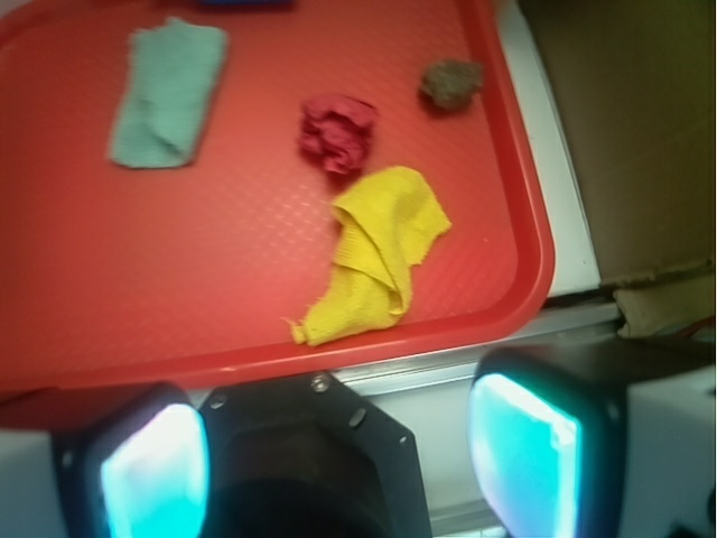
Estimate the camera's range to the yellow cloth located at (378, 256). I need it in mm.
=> 207 mm
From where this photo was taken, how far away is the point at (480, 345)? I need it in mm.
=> 231 mm
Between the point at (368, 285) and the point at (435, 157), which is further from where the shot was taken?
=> the point at (435, 157)
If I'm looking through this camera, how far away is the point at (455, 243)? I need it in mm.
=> 238 mm
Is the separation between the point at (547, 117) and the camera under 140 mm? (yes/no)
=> no
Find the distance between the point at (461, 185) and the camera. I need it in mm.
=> 243 mm
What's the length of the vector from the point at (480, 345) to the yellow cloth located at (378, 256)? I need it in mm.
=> 90 mm
